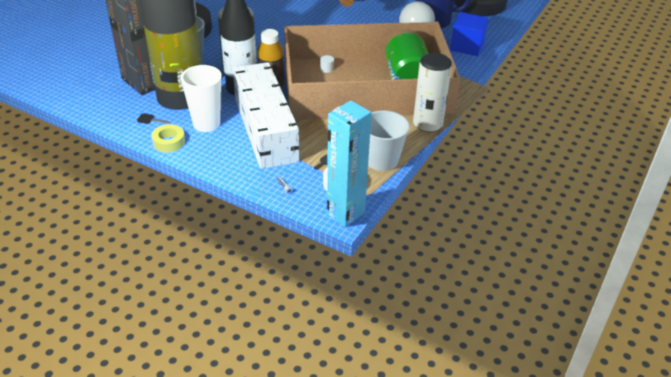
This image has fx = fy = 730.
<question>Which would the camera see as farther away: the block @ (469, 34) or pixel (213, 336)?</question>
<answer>pixel (213, 336)</answer>
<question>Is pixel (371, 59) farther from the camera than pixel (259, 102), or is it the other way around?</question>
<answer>pixel (371, 59)</answer>
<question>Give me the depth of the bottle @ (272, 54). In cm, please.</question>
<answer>132 cm</answer>
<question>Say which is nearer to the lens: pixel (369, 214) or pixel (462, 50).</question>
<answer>pixel (369, 214)</answer>
